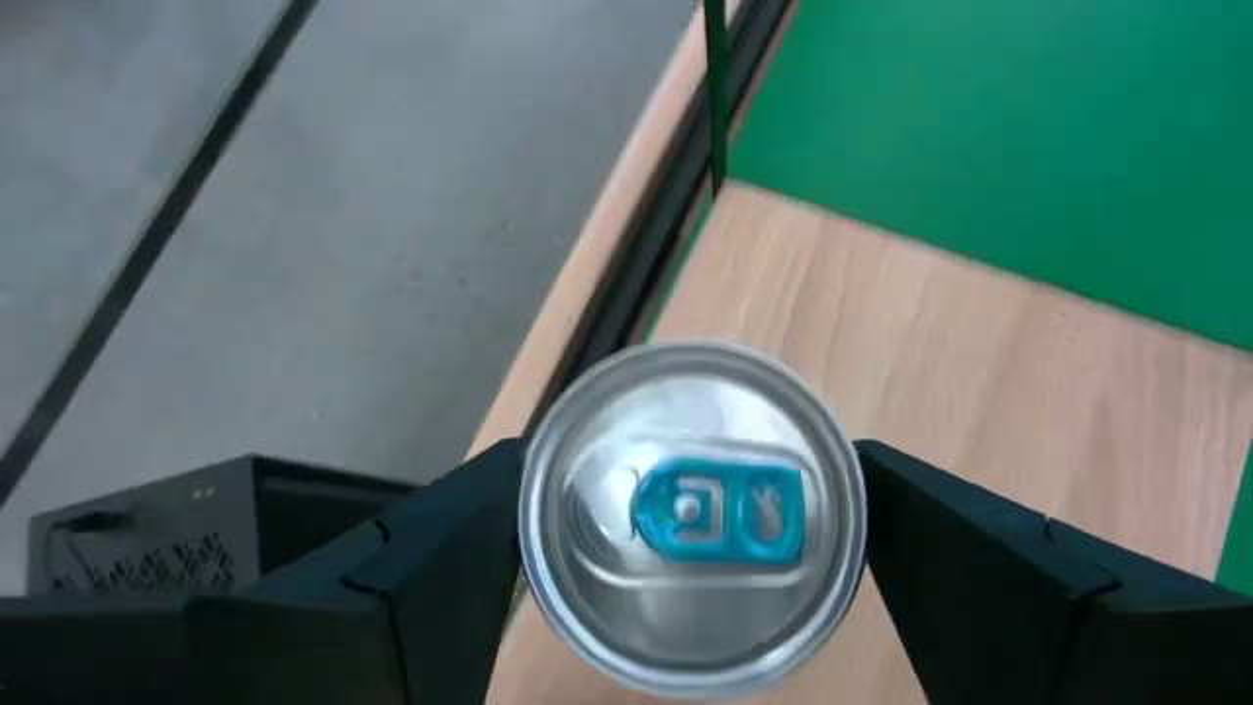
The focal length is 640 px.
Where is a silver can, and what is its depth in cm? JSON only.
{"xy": [694, 508], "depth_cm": 9.2}
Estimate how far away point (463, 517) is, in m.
0.08
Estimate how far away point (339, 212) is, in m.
1.35
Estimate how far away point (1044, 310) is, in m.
0.22
